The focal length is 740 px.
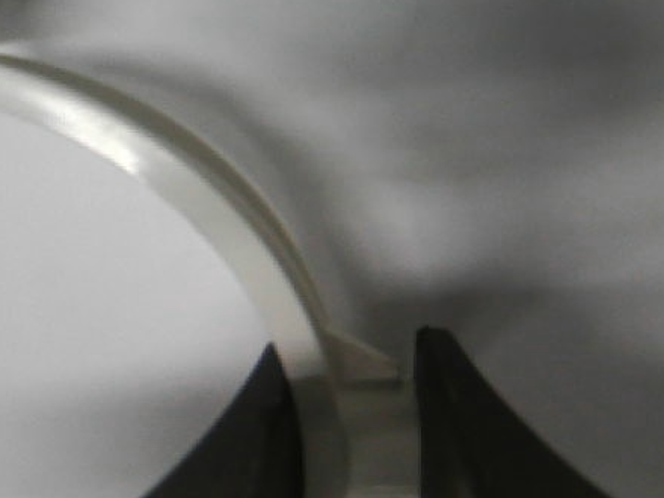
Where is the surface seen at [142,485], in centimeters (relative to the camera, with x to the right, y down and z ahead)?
(-3.5, 4.4, 14.4)

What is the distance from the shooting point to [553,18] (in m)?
0.12

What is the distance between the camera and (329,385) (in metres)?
0.10

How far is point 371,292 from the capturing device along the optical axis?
13.0cm

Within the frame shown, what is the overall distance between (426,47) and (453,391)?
0.06 metres

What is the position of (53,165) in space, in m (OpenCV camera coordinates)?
(-0.049, -0.015, 0.132)

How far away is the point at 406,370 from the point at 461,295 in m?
0.03

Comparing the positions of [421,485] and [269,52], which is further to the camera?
[269,52]

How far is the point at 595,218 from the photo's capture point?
0.408 feet

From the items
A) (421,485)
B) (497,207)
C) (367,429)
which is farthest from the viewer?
(497,207)

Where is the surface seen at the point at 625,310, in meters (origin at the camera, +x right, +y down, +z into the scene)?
(0.050, 0.010, 0.127)

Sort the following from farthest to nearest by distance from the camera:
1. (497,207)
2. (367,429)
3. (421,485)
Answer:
1. (497,207)
2. (367,429)
3. (421,485)

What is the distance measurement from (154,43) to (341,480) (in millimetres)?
76

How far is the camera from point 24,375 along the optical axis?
0.463ft

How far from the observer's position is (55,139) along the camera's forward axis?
131 millimetres

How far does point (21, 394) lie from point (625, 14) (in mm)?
125

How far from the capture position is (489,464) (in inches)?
3.11

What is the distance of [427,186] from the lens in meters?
0.13

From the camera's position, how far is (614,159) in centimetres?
12.2

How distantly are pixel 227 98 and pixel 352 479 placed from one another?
0.06 m

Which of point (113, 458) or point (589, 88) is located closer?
point (589, 88)

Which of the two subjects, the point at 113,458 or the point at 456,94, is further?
the point at 113,458
